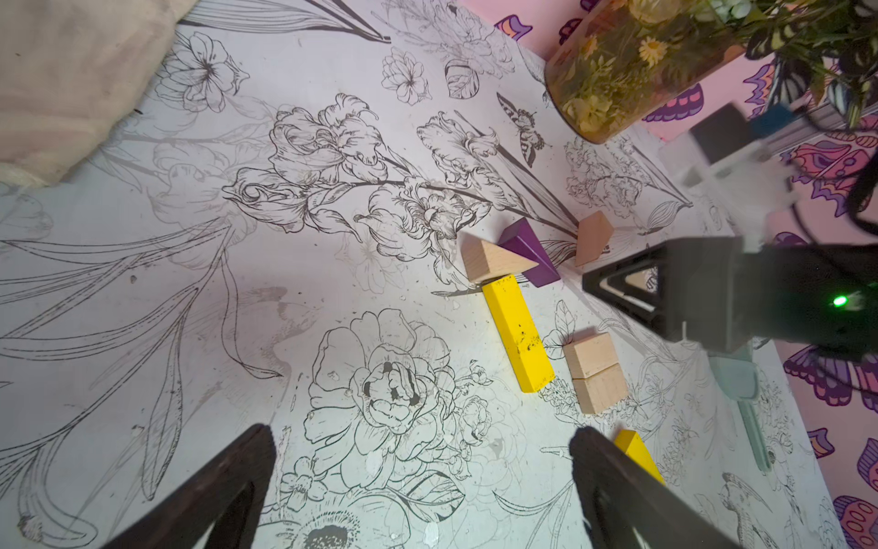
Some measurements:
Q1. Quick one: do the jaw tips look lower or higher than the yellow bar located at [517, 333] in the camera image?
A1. The jaw tips are lower in the camera image.

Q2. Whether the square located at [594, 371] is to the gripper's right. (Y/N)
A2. Y

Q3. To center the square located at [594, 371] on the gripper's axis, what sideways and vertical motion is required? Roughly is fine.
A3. You'd move 6 inches right and 5 inches down.

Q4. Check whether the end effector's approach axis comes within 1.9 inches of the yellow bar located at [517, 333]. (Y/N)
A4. N

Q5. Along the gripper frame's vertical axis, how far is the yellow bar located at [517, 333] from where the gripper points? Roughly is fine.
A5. It's 3 inches down.

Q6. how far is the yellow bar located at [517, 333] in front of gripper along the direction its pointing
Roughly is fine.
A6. Around 6 inches to go.

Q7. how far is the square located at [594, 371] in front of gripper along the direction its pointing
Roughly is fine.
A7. About 6 inches.

